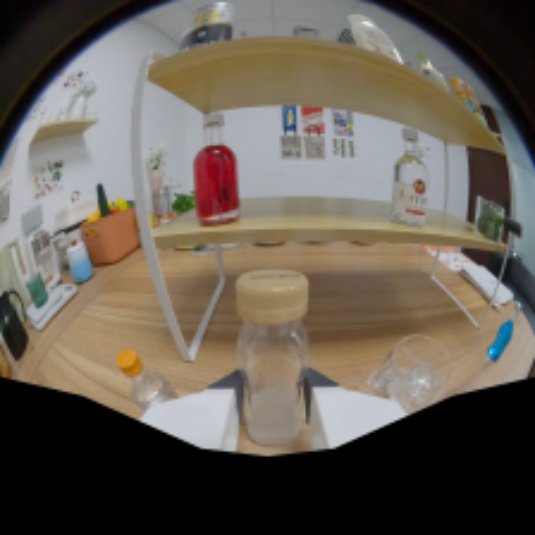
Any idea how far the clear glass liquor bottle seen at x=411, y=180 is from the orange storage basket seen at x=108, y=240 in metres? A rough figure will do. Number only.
0.69

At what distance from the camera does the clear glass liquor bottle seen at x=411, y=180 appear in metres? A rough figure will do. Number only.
0.14

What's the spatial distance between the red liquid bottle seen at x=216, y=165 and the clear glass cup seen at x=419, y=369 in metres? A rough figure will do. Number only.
0.25

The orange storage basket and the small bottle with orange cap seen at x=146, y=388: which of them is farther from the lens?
orange storage basket

